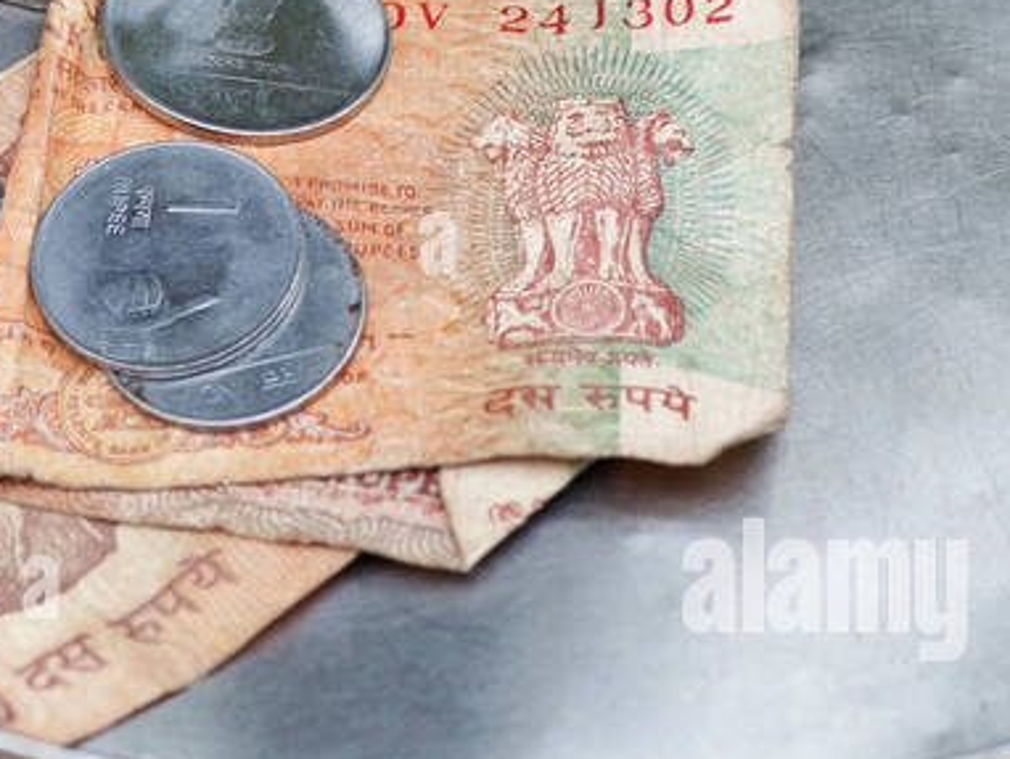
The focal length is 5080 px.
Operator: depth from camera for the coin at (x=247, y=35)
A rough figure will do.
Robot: It's 18 inches away.
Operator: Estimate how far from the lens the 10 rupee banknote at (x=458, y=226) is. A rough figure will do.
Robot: Roughly 18 inches.
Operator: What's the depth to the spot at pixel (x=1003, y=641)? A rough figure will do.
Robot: About 17 inches.
